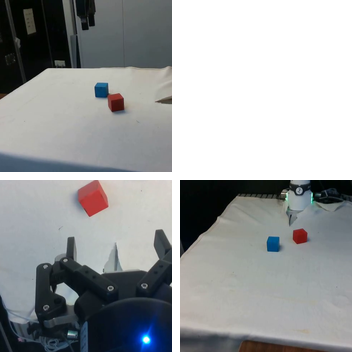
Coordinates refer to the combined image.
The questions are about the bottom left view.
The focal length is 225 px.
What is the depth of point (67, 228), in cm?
58.6
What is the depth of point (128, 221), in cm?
57.4
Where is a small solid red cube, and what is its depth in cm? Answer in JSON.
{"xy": [93, 197], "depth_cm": 47.0}
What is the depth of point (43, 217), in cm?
56.4
